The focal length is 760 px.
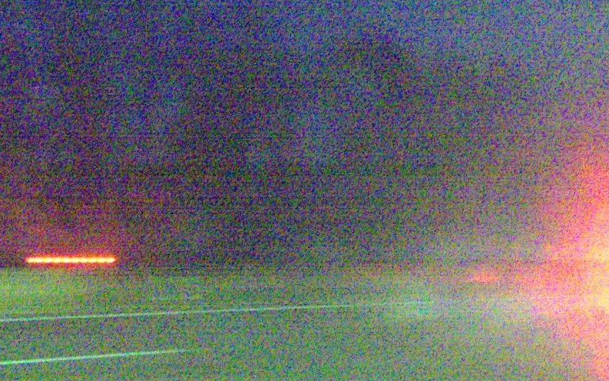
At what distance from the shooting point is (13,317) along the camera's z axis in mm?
11613

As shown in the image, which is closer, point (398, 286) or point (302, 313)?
point (302, 313)

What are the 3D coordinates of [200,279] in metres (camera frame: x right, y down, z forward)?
(-2.10, 1.71, 14.93)

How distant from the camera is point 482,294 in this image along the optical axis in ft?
58.7

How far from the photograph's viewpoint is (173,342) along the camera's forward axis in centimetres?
942

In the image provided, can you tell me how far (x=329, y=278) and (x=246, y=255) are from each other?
9.76 ft

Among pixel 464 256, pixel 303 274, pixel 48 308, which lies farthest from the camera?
pixel 464 256

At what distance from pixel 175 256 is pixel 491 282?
8.79m

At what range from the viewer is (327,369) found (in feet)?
26.2

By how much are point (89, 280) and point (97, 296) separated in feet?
1.07

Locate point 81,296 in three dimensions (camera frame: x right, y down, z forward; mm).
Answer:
(-4028, 1822, 13354)

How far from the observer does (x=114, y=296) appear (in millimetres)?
13725

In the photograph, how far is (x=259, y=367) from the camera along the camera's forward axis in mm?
8107

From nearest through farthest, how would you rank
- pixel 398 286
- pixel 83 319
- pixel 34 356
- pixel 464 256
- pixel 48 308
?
pixel 34 356
pixel 83 319
pixel 48 308
pixel 398 286
pixel 464 256

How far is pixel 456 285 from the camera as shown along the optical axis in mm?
18249

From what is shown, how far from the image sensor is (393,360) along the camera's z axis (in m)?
8.59

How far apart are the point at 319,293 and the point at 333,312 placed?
3.20 meters

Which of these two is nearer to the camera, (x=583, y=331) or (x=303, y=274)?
(x=583, y=331)

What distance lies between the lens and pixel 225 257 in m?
18.4

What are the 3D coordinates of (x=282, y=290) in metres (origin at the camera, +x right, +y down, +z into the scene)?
(-0.47, 2.02, 15.76)

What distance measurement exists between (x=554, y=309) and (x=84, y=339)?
9142 millimetres

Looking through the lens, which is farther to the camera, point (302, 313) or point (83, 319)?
point (302, 313)

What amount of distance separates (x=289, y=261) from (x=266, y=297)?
1181 millimetres
